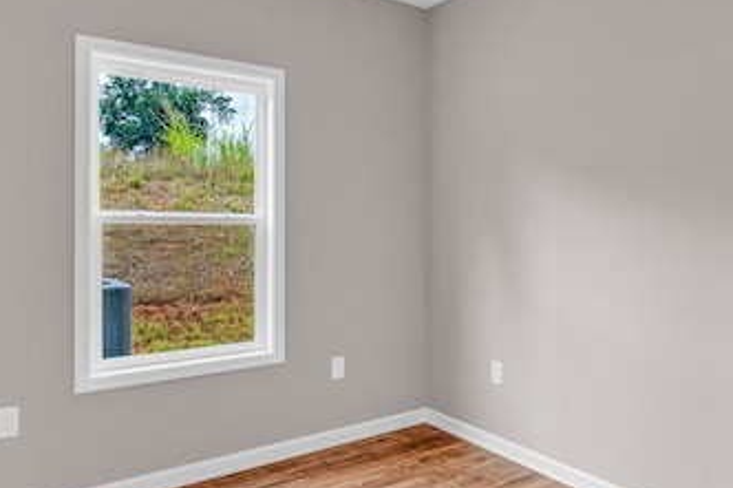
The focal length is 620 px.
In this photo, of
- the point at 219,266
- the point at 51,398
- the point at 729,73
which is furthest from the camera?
the point at 219,266

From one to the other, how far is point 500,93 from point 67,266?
2.31 m

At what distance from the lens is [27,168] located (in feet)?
9.01

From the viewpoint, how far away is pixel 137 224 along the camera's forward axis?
10.1 ft

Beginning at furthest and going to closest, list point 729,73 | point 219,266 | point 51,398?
point 219,266 → point 51,398 → point 729,73

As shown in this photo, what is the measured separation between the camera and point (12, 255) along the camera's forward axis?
2720 millimetres

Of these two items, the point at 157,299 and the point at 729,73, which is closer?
the point at 729,73

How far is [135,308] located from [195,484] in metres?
0.90

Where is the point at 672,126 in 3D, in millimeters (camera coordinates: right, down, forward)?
(1289, -492, 2519)

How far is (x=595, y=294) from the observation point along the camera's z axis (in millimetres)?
2865

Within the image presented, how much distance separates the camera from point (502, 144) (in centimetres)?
339

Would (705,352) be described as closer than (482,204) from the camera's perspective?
Yes

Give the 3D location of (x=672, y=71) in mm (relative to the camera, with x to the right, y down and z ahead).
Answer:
(1290, -725, 2518)

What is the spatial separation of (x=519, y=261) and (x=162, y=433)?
1971 millimetres

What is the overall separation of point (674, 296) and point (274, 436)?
2138mm

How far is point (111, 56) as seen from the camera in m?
2.94

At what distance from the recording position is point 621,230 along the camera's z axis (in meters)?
2.74

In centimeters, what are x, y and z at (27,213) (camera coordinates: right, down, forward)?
(-141, -13, 275)

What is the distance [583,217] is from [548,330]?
24.0 inches

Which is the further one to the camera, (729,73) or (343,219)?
(343,219)

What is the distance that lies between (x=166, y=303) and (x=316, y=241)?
0.85m

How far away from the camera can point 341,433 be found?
3.62m

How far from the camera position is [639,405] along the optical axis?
267cm
